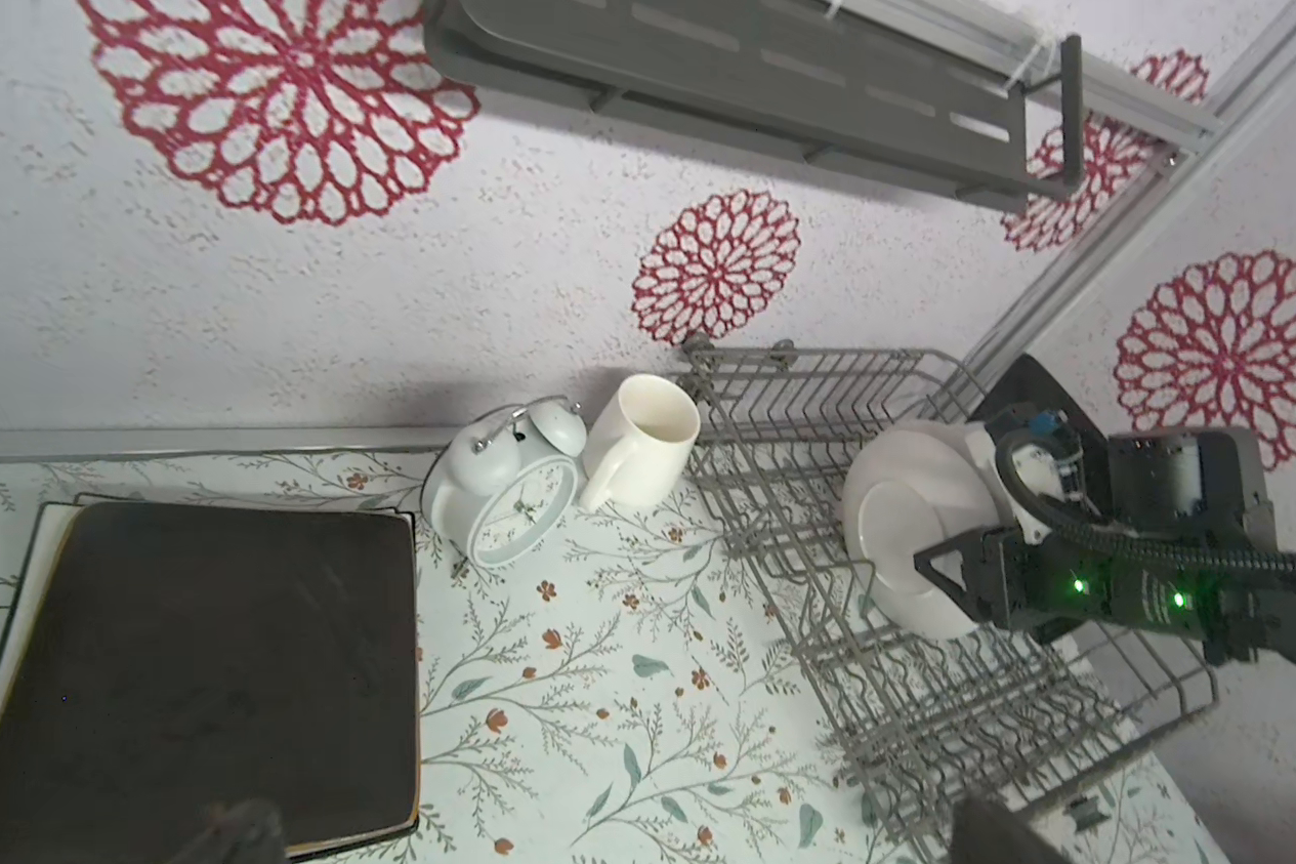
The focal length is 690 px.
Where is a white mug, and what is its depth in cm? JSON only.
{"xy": [640, 436], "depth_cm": 55.9}
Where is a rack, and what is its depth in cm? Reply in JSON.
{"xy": [989, 713], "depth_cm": 63.6}
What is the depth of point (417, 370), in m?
0.572
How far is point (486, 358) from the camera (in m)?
0.589
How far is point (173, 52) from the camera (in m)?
0.352
